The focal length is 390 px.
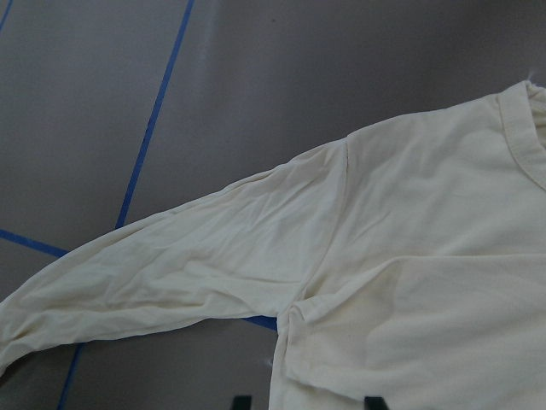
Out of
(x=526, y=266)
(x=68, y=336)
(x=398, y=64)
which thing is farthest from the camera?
(x=68, y=336)

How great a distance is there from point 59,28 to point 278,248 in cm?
49.0

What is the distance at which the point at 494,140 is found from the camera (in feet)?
0.940

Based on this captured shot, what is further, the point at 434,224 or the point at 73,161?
the point at 73,161

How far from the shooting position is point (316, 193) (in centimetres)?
33.4

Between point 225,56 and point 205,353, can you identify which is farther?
point 225,56

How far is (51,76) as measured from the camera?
0.547 m

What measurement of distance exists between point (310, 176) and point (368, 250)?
3.20 inches

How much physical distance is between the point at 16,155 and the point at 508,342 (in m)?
0.592

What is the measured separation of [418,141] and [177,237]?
23.2cm

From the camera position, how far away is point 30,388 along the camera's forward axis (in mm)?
412

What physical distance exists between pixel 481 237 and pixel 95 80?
18.54 inches

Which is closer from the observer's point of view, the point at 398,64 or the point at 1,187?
the point at 398,64

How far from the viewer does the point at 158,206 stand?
40.6cm

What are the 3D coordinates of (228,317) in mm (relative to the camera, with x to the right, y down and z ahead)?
(-39, 97, 338)

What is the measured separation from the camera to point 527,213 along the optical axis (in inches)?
10.48

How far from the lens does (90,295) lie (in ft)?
1.314

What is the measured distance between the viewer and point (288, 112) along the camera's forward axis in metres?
0.369

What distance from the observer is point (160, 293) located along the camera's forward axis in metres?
0.370

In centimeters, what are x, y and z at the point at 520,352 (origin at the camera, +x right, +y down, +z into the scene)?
(15.3, 9.2, 24.4)

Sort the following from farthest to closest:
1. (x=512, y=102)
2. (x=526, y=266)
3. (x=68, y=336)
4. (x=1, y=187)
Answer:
(x=1, y=187) > (x=68, y=336) > (x=512, y=102) > (x=526, y=266)

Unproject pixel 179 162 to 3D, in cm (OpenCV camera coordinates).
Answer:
(-9.8, -4.2, 40.8)

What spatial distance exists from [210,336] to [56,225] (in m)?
0.248
